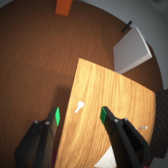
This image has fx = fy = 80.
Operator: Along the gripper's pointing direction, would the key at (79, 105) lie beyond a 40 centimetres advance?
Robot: No.
